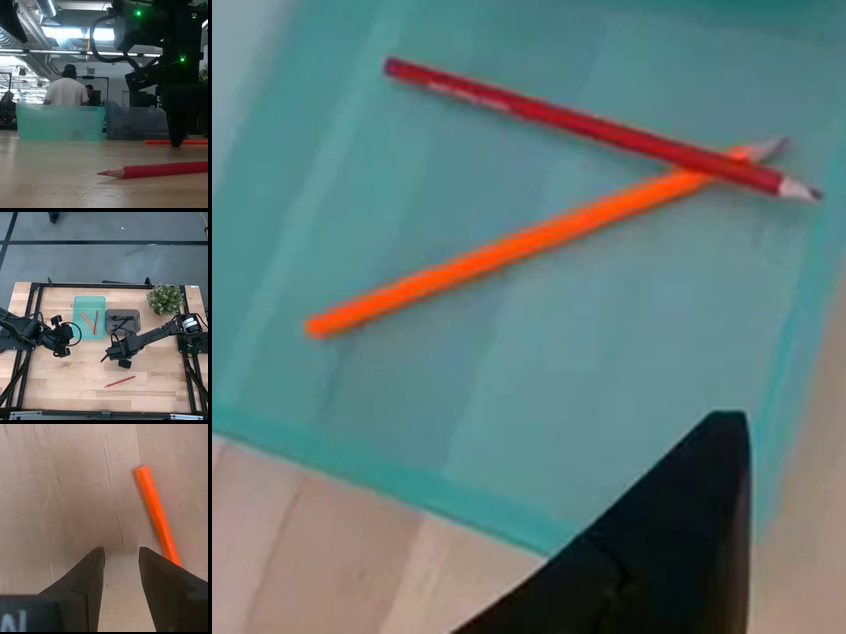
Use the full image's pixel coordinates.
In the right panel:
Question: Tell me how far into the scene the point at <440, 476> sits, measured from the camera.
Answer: 13.1 inches.

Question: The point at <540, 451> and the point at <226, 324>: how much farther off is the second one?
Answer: 2.3 inches.

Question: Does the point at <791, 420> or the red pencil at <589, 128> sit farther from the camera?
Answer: The red pencil at <589, 128>.

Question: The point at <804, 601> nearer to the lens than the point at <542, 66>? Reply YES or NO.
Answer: YES.

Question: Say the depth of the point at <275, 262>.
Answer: 14.9 inches.

